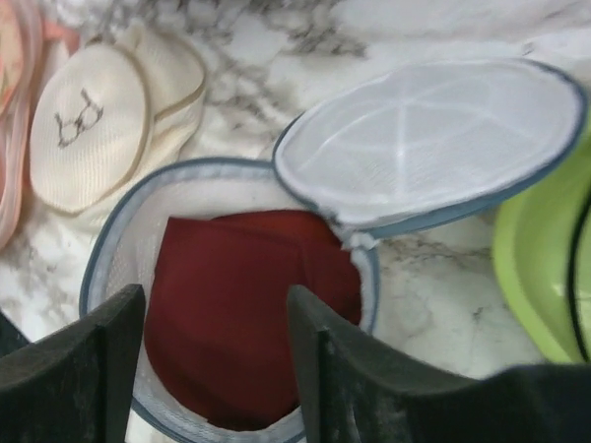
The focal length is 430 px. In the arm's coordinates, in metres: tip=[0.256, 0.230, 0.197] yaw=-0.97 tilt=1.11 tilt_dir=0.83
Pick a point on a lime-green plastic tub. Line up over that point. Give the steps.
Lime-green plastic tub: pixel (545, 256)
Spot straight below the gripper: (282, 298)
Offset right in the image ≈ 0.135 m
Offset up in the image ≈ 0.025 m
Image right, in the arm's axes = (cos(yaw), sin(yaw)) = (cos(-0.97), sin(-0.97)) = (0.565, -0.825)
Image up, in the arm's axes = (-sin(yaw), cos(yaw)) = (0.825, 0.565)
Move = offset right × image right + offset up × image up = 0.135 × (0.565, -0.825) + 0.025 × (0.825, 0.565) = (0.097, -0.097) m
New position = tip + move = (0.256, 0.230) + (0.097, -0.097) = (0.353, 0.133) m
Length of the move = √(0.097² + (-0.097)²) = 0.137 m
Already lined up (within 0.02 m)? 0.137 ≥ 0.02, so no
